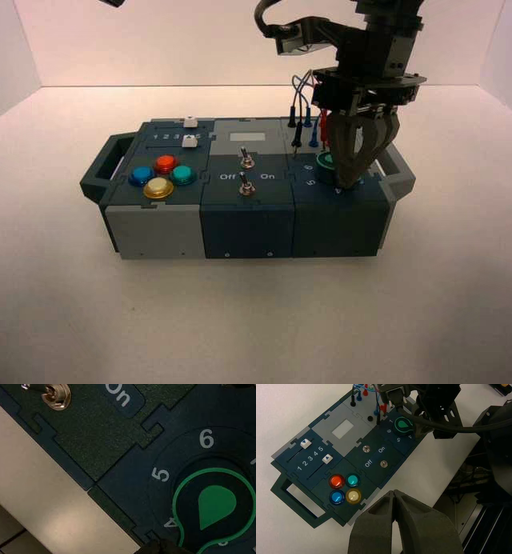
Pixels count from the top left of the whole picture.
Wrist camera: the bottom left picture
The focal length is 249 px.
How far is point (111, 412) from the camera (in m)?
0.136
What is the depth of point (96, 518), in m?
0.271
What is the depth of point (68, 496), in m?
0.267
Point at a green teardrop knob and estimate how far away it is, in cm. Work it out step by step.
Position in the image: (215, 507)
Endpoints: (175, 522), (252, 488)
Size in pixels = √((252 - 175)² + (522 - 488)²) = 84 px
Actual size ≈ 4.1 cm
Distance = focal length × actual size / size in pixels = 249 × 4.1 / 84 = 12.2 cm
